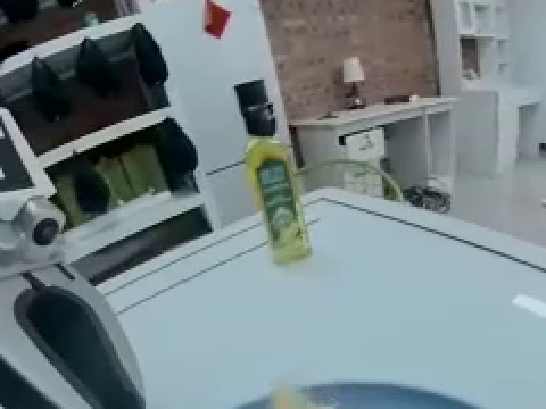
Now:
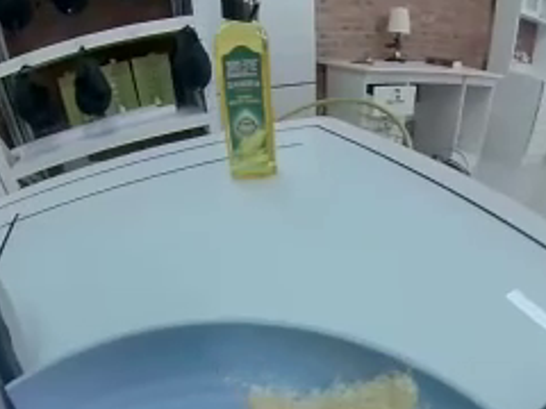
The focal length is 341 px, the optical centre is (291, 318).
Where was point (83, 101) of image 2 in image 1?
[84, 201]
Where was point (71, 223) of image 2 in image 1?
[146, 326]
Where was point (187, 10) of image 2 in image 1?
[164, 102]
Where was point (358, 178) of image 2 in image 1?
[380, 244]
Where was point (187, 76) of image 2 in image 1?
[176, 163]
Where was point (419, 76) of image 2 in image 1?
[383, 117]
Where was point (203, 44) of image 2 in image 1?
[186, 133]
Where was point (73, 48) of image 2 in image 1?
[66, 153]
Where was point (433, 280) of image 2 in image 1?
[469, 320]
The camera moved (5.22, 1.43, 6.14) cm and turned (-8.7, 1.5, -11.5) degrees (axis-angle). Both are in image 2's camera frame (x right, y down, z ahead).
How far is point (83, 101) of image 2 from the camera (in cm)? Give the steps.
Match in image 1: (84, 201)
Lens distortion: too large to triangulate
Depth ≈ 112.5 cm
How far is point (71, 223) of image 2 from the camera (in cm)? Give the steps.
Match in image 1: (146, 326)
Lens distortion: too large to triangulate
Depth ≈ 30.3 cm
